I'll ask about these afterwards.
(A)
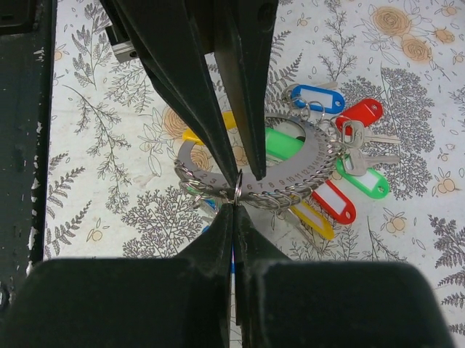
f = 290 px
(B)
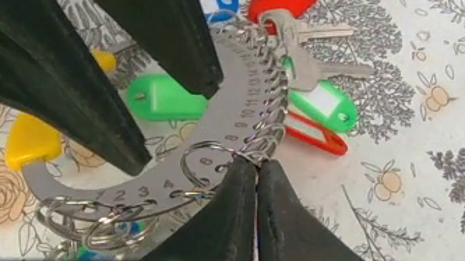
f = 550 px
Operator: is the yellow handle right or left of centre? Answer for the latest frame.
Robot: left
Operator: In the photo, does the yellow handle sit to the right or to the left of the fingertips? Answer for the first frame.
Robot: right
